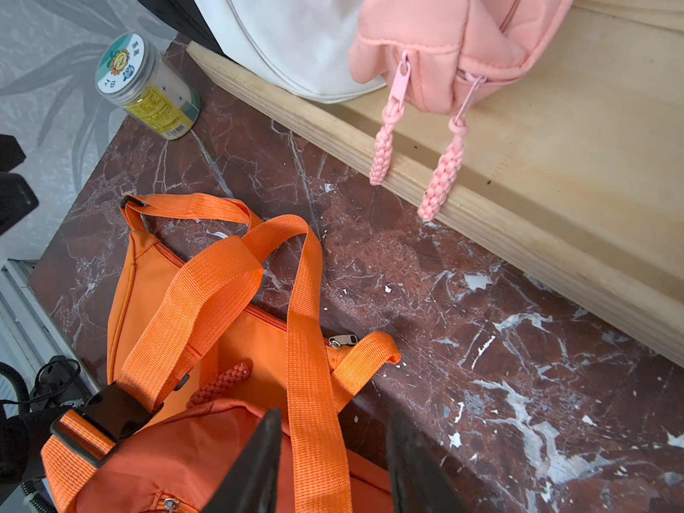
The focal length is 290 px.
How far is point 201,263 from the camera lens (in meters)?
0.22

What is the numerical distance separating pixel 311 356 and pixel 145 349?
127 millimetres

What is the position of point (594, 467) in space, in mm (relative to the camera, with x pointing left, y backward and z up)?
(-181, -213, -141)

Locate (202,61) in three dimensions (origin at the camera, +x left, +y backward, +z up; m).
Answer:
(0.172, -0.349, 0.223)

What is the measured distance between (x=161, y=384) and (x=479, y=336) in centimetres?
25.9

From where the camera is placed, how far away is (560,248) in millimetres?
200

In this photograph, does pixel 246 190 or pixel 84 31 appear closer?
pixel 246 190

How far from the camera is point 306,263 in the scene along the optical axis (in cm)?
27.2

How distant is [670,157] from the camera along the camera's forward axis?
0.23 meters

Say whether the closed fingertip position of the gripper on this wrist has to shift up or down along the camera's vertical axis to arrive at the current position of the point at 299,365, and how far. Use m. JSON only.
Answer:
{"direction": "down", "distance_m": 0.029}

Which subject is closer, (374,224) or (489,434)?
(489,434)

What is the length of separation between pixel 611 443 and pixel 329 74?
36.0 centimetres

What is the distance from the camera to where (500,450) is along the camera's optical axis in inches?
9.00

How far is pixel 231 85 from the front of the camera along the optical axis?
0.35m

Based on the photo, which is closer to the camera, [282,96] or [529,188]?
[529,188]

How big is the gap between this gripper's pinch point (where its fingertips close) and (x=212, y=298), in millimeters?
170

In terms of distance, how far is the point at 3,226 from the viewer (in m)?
0.12

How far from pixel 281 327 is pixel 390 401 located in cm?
12.0

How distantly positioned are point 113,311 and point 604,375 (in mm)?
477

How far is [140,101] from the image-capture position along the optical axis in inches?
13.25

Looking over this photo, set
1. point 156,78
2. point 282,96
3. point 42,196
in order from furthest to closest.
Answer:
point 42,196, point 156,78, point 282,96

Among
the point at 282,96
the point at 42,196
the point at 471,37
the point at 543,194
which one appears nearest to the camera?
the point at 471,37

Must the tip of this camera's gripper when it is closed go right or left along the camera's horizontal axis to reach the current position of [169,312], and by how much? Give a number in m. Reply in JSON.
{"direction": "left", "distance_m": 0.131}

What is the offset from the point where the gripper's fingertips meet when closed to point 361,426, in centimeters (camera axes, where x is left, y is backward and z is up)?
(-2.0, -16.4, -9.1)

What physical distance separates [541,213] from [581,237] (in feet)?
0.11

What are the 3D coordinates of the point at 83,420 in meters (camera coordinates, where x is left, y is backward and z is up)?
(0.182, -0.195, -0.107)

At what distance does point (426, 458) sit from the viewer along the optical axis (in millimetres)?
72
